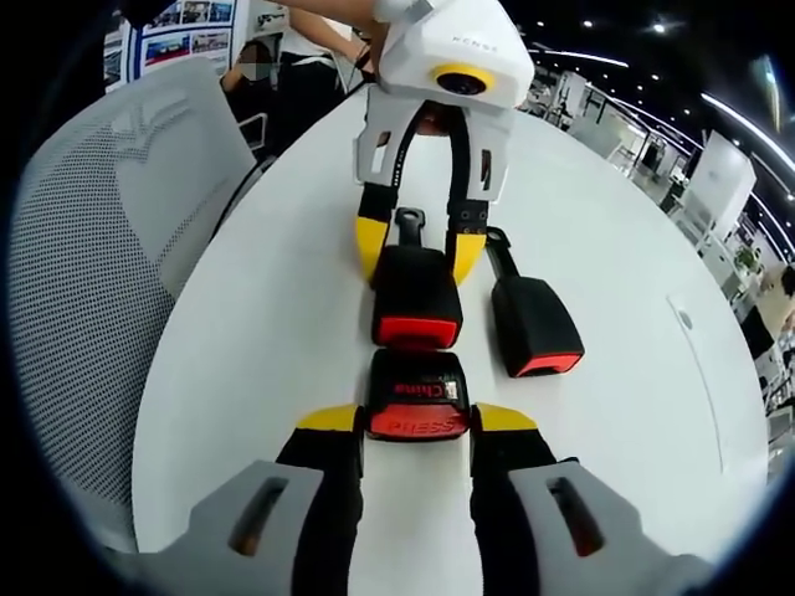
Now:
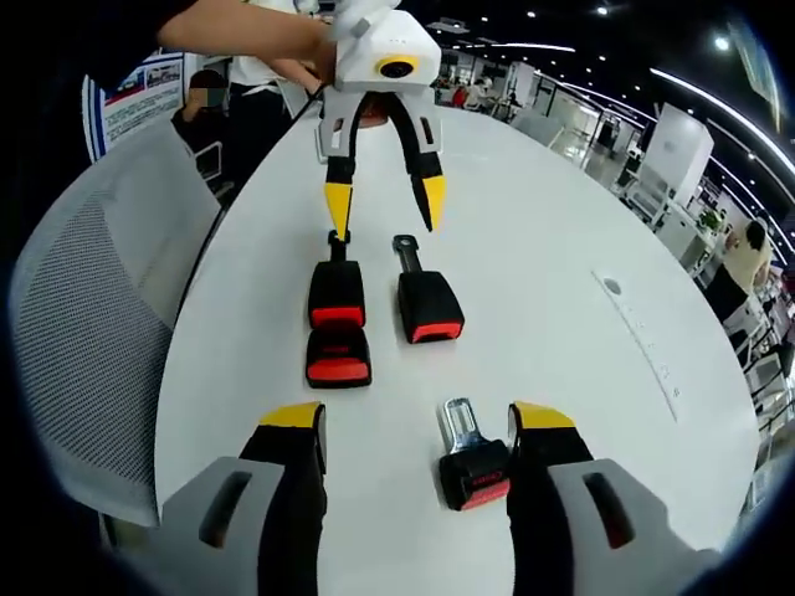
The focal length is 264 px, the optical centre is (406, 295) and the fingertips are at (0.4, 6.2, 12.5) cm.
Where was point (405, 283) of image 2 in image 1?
[507, 293]
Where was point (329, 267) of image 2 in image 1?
[400, 255]
